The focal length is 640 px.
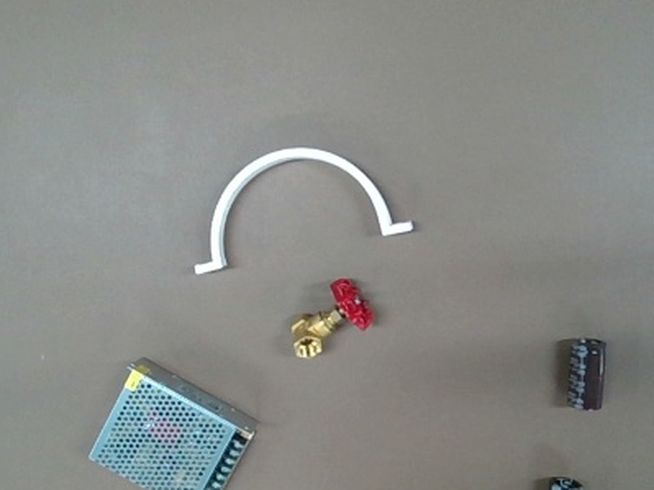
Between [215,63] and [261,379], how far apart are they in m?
0.294

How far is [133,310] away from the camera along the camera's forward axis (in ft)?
1.997

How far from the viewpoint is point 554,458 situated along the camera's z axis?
58.4cm

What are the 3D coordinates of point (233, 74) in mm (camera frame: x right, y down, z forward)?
(-84, -152, 592)

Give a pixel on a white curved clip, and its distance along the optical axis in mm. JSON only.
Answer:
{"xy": [295, 156], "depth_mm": 577}

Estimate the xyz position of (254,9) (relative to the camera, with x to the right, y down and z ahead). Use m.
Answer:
(-0.063, -0.208, 0.588)

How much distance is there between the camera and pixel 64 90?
0.604m

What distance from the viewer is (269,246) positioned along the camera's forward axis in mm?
596

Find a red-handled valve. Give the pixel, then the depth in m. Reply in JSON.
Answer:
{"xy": [330, 322], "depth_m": 0.566}

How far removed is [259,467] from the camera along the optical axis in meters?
0.606

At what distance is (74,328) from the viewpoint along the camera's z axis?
614mm

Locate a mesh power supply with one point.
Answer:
[172, 436]

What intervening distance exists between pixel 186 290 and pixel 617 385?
41.6 cm

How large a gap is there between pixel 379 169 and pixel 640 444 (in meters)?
0.359

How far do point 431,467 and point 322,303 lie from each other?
192 millimetres

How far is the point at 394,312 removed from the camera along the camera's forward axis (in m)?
0.590

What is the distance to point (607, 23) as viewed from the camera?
56.5 centimetres
